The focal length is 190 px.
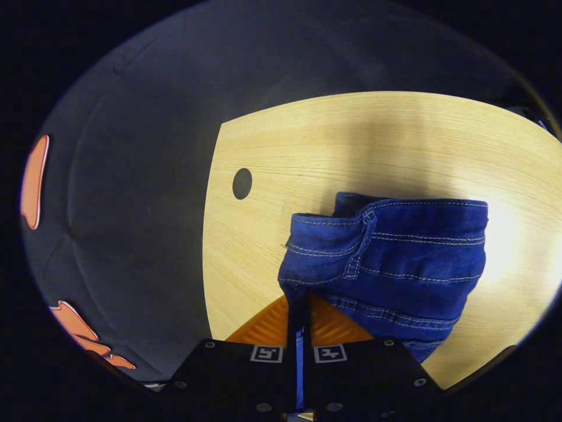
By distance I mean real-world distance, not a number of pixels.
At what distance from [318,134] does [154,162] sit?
11.98 inches

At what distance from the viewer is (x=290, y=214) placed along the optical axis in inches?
9.47

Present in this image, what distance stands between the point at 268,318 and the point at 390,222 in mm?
128

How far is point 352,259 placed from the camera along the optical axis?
5.91 inches

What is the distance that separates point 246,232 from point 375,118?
10.49 inches

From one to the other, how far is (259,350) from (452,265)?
156 mm

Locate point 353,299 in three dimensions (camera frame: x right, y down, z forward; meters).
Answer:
(0.066, 0.092, 0.145)

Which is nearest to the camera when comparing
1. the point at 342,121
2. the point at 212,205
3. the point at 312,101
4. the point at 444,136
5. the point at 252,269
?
the point at 444,136

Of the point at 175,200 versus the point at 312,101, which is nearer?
the point at 312,101

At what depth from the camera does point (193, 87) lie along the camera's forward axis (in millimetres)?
287

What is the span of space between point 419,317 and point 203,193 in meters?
0.46

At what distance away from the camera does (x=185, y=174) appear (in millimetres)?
362

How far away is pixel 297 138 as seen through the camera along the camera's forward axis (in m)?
0.24

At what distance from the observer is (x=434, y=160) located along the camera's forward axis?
123mm

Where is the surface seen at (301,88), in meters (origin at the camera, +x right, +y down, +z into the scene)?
(0.046, -0.366, 0.394)

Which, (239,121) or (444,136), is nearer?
(444,136)

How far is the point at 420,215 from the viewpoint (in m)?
0.13

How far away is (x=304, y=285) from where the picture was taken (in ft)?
0.45

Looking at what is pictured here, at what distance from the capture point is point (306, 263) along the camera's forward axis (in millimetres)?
133

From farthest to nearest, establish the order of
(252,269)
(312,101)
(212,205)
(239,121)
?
(212,205) > (239,121) > (252,269) > (312,101)

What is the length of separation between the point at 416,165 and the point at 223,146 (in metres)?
0.36

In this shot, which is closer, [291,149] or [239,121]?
[291,149]

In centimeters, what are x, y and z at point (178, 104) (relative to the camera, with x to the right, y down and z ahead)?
(-21.7, -24.9, 28.5)
